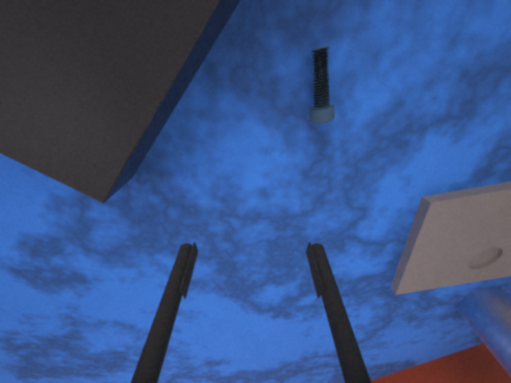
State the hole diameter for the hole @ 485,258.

1.1 inches

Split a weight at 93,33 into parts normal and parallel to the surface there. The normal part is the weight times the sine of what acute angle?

90 degrees

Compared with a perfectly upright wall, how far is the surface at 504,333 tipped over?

8 degrees

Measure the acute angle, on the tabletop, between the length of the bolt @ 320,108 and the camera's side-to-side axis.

78 degrees

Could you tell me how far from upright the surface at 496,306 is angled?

8 degrees

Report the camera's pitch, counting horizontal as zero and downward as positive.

59 degrees

